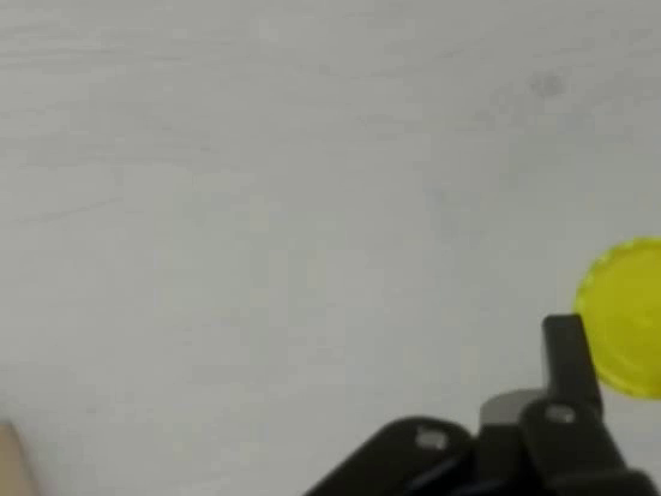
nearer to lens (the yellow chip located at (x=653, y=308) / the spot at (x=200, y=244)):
yellow chip located at (x=653, y=308)
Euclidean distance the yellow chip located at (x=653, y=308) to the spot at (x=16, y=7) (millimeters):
166
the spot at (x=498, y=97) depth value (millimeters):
212
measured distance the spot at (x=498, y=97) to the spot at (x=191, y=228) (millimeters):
85
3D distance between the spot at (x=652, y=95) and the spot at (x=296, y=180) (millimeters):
91
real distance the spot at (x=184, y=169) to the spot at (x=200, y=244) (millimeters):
19
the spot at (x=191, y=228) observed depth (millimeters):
236
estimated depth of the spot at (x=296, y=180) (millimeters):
228
